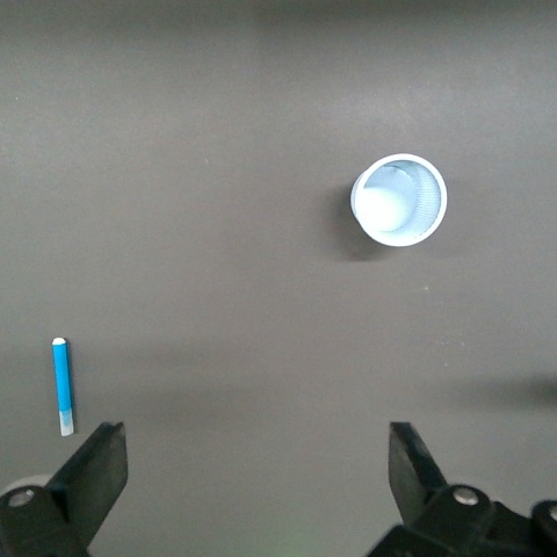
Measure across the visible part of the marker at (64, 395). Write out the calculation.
Real span ≈ 13.5 cm
Edge pixels: (59, 337), (68, 435)
Span in the image = √((68 - 59)² + (435 - 337)²) = 98 px
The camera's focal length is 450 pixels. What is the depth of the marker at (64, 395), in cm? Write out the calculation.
Distance = focal length · real span / span in the image = 450 · 13.5 / 98 = 62.0 cm
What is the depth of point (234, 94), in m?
0.523
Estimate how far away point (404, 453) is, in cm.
12.9
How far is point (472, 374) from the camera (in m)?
0.567
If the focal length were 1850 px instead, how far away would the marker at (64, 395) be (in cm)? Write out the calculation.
Distance = focal length · real span / span in the image = 1850 · 13.5 / 98 = 254.8 cm
